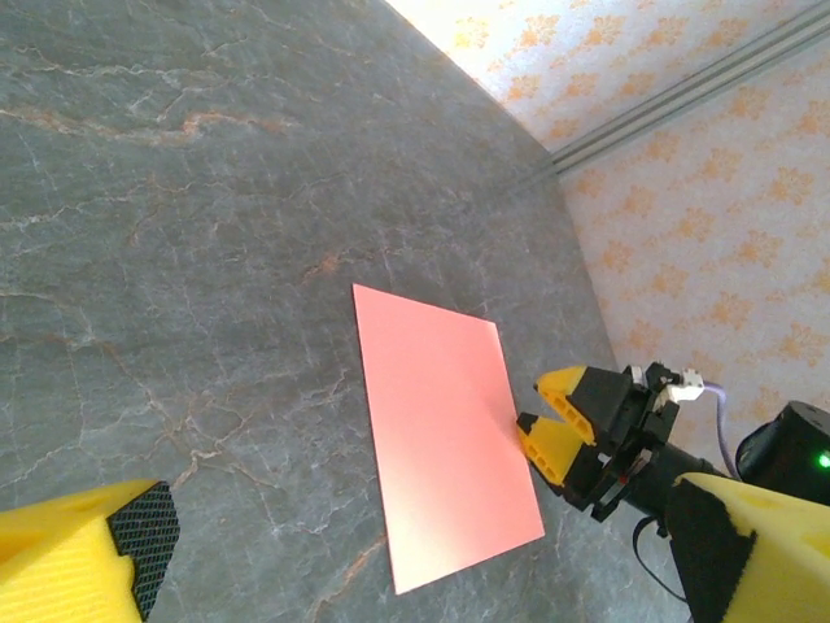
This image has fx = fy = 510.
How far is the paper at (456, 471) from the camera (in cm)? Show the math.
Physical span ≈ 19.0 cm
Endpoints: (433, 306), (469, 564)
Span in the image = √((469 - 433)² + (564 - 306)²) = 260 px
Distance = focal length · physical span / span in the image = 510 · 19.0 / 260 = 37.3 cm
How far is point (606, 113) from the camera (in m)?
0.826
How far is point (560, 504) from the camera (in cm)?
46.7
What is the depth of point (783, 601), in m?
0.063
